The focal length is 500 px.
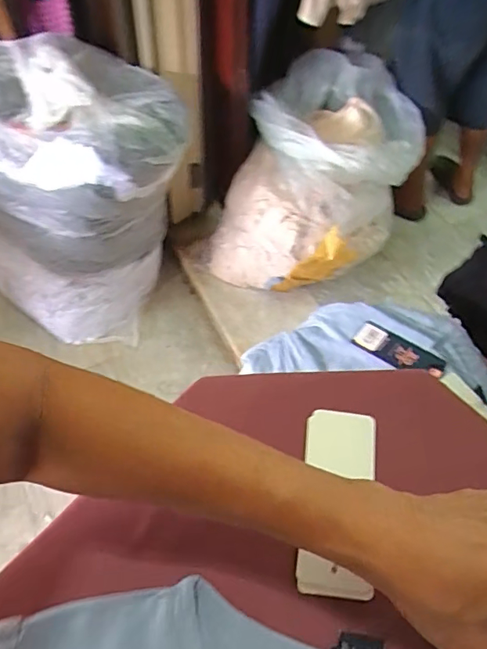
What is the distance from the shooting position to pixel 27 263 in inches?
51.80

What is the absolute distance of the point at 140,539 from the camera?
330 mm

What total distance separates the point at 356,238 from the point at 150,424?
1.20m

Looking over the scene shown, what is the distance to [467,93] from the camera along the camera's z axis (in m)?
1.53

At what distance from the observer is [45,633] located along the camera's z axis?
29.2cm

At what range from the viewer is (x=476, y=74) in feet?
4.81

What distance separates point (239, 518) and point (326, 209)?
3.624 feet

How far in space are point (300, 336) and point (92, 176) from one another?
2.039 feet

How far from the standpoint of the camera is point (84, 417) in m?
0.27

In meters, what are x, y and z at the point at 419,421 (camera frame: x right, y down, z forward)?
(0.135, 0.074, 0.386)

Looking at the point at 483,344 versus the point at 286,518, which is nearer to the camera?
the point at 286,518

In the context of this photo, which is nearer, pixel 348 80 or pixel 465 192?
pixel 348 80

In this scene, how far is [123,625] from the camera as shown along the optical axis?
0.29m

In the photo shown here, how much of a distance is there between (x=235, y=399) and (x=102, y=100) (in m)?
0.95

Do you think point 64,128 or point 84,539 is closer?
point 84,539

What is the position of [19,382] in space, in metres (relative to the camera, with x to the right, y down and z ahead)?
(-0.119, 0.031, 0.266)

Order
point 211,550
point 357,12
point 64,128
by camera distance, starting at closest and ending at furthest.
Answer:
point 211,550 → point 64,128 → point 357,12

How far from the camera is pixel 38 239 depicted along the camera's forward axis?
4.057 feet

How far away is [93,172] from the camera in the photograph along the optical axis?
41.34 inches

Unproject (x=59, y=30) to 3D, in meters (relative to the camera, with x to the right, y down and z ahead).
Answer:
(-0.479, -0.766, 1.308)

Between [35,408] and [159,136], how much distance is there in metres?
0.94

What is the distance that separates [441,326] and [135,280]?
0.98 metres

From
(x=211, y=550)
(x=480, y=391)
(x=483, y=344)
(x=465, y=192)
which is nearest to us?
(x=211, y=550)
